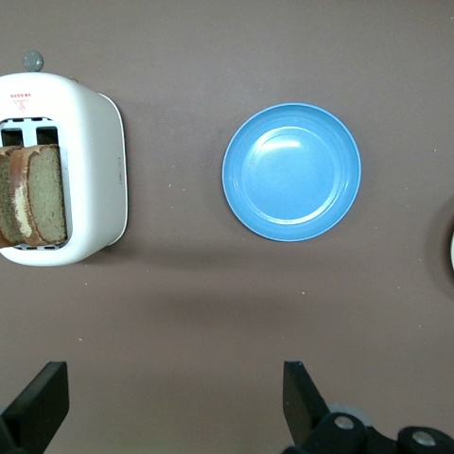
the blue plate width across - 197 millimeters
straight-line distance the slice seen at (36,179) to the blue plate seen at (292,161) - 352 millimeters
deeper of the slice seen at (36,179) and the blue plate - the blue plate
